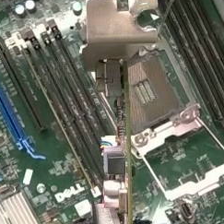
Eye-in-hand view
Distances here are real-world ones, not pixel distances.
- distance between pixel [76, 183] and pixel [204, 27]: 18.0 cm
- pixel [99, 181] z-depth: 31.9 cm
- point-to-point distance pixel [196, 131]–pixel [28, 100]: 15.2 cm
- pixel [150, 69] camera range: 32.5 cm
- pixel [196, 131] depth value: 33.1 cm
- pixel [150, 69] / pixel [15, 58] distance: 12.0 cm
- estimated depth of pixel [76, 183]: 32.1 cm
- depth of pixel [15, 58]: 31.6 cm
